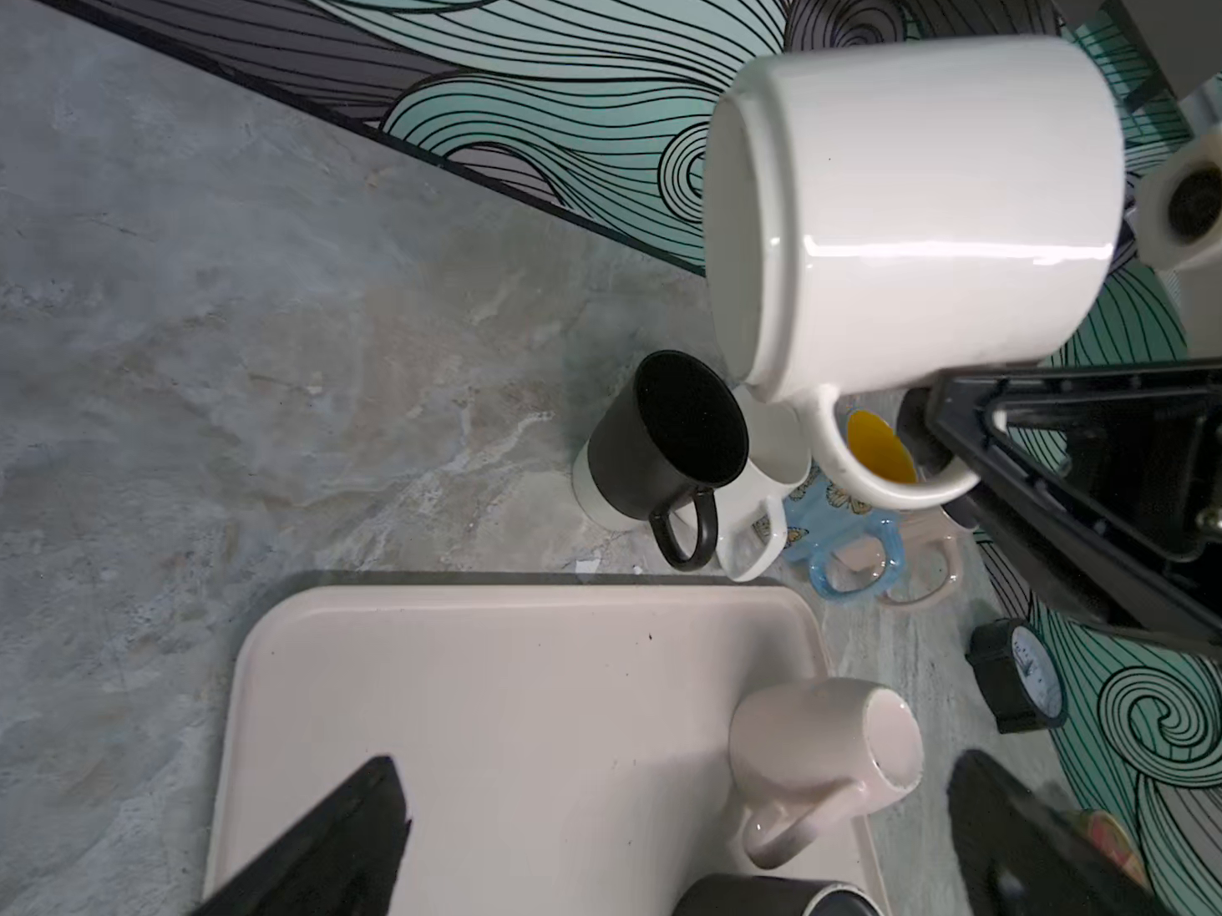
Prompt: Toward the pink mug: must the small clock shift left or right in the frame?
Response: Left

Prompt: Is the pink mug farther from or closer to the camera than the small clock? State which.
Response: Closer

